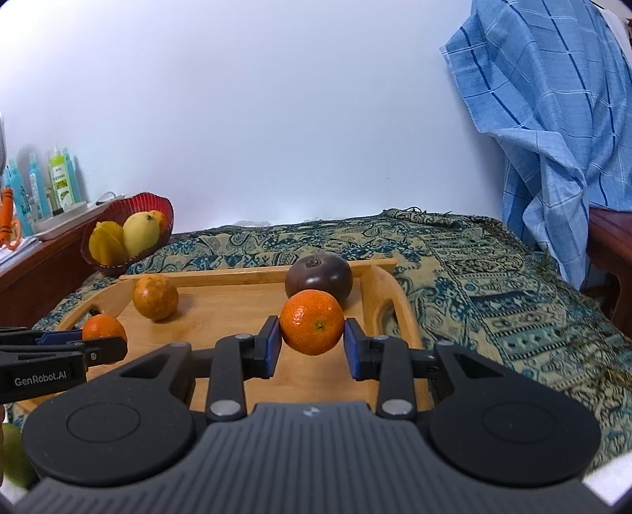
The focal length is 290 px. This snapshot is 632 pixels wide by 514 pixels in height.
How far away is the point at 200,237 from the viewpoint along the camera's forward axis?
0.50 metres

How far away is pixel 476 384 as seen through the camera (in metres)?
0.06

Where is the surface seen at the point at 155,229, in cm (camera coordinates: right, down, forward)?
(-29.2, -4.3, 48.8)

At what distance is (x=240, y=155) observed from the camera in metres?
0.65

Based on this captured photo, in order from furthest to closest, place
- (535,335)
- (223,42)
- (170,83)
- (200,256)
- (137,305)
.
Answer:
(170,83)
(223,42)
(200,256)
(137,305)
(535,335)

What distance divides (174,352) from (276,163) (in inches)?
24.53

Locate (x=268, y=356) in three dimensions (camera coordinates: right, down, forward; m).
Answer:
(-0.016, 0.037, 0.100)

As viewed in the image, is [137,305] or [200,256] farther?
[200,256]

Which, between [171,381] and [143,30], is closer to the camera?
[171,381]

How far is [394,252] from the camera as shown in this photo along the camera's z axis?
0.41 m

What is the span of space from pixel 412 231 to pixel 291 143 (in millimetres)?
340

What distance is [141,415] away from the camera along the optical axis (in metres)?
0.05

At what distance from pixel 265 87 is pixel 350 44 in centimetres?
21.8

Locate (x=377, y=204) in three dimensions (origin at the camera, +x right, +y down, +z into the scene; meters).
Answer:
(0.151, -0.112, 0.674)

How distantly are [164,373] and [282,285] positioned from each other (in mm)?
269

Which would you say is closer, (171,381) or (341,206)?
(171,381)

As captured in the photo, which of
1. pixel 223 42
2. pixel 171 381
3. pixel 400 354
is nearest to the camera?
pixel 171 381

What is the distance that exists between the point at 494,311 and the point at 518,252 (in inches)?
7.00

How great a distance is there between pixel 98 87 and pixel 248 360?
0.93m

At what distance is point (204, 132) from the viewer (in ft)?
2.08

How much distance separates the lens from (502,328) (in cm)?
23.0

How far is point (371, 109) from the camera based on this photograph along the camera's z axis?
588mm

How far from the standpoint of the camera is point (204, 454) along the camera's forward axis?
0.136 ft
